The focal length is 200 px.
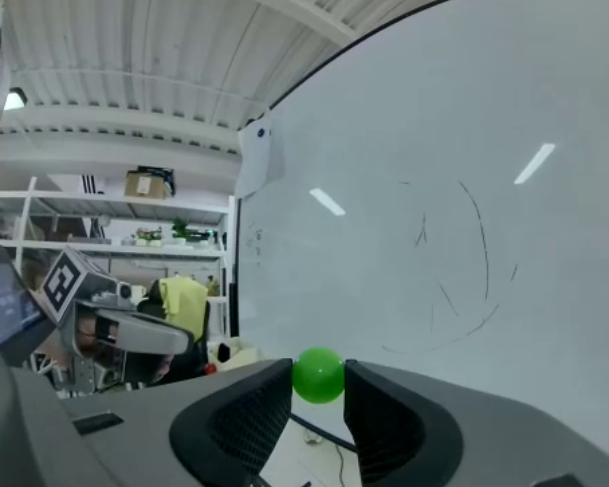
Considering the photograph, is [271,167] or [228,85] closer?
[271,167]

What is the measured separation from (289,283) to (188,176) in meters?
2.60

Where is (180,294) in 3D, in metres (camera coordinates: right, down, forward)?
(-0.857, 0.339, 1.258)

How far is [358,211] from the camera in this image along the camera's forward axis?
326mm

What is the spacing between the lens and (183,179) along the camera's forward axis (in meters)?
2.39

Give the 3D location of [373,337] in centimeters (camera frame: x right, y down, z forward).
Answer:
(10.4, 14.3, 27.7)

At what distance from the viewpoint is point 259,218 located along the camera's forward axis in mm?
551

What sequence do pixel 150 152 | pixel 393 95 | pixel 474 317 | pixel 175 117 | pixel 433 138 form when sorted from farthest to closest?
pixel 150 152 → pixel 175 117 → pixel 393 95 → pixel 433 138 → pixel 474 317

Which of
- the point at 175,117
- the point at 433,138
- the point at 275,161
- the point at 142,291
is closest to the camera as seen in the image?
the point at 433,138

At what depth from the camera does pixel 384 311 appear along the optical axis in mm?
271

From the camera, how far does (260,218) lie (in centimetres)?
54.8

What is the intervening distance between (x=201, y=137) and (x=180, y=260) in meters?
1.42

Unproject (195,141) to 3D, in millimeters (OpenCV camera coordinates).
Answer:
(-1388, -1292, 2285)

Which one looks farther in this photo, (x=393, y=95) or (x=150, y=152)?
(x=150, y=152)

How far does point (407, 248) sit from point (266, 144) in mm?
501

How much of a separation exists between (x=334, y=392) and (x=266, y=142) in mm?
623

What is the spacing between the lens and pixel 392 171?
0.950ft

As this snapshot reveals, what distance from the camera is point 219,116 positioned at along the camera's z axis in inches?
78.26

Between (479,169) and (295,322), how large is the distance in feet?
1.35

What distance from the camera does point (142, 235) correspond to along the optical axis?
1542mm

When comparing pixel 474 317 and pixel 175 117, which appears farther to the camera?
pixel 175 117

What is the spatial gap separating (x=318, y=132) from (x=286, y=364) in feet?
1.50

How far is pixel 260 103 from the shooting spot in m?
1.89
